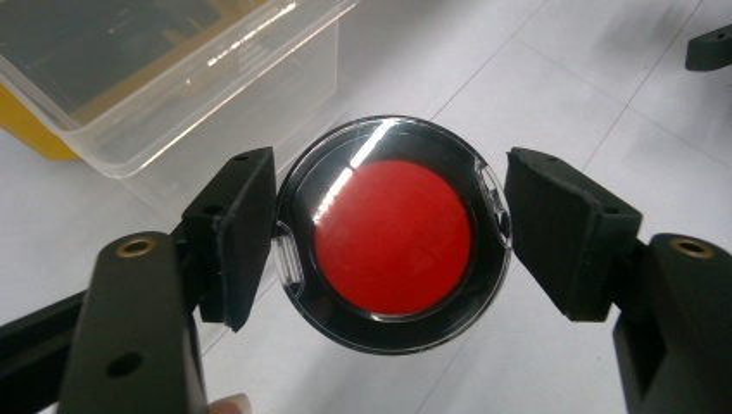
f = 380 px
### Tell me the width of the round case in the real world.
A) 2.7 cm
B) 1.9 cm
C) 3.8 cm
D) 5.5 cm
D

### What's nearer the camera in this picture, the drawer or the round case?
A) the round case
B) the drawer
A

